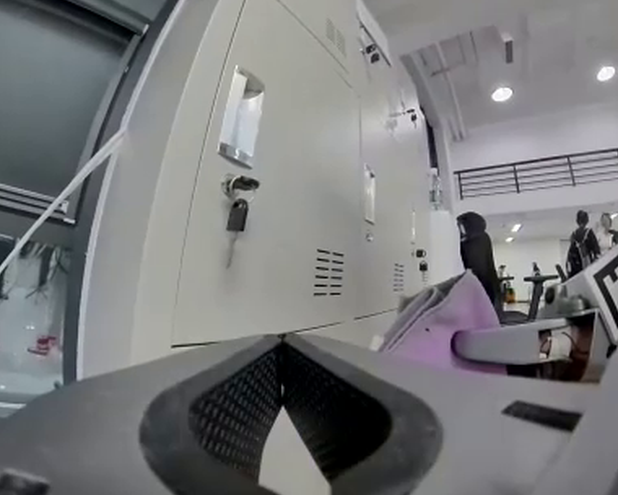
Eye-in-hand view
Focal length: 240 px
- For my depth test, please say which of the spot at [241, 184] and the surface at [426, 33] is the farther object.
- The surface at [426, 33].
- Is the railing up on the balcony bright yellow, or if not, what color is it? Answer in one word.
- Black.
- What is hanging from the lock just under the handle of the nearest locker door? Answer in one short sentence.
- A key with a dark head is hanging from the lock.
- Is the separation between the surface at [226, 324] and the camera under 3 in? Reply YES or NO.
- NO.
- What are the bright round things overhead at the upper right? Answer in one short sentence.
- They are ceiling lights.
